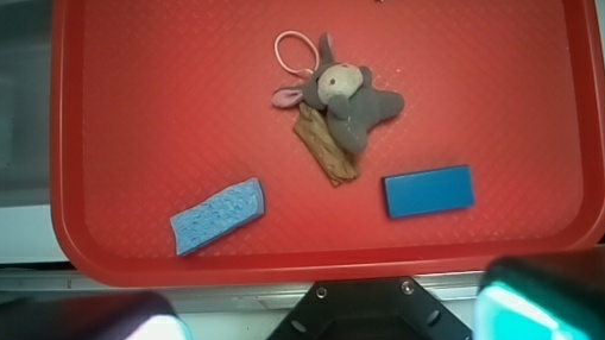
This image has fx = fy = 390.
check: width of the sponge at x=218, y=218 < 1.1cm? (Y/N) N
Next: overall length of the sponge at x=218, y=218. 6.8cm
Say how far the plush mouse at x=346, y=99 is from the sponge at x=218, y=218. 11.9cm
